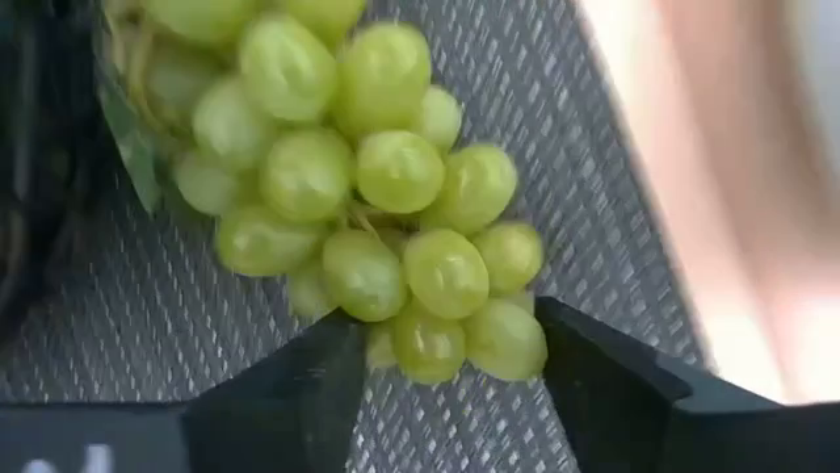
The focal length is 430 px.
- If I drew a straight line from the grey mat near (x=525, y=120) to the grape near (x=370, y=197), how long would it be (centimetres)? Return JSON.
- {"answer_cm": 6.5}
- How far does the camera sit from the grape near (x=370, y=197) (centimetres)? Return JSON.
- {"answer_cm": 8.5}
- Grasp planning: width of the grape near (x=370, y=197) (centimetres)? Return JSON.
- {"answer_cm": 1.8}
